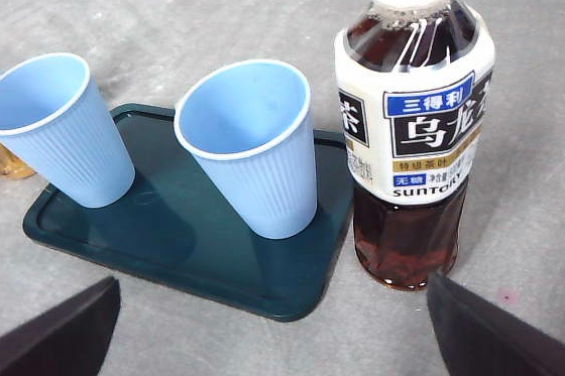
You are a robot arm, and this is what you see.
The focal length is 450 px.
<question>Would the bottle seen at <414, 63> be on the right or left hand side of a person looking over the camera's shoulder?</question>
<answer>right</answer>
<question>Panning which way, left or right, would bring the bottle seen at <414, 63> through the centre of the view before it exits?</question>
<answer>right</answer>
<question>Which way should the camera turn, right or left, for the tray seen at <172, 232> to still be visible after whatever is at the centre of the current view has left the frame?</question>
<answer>left</answer>
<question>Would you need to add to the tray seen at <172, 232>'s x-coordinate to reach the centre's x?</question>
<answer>yes</answer>
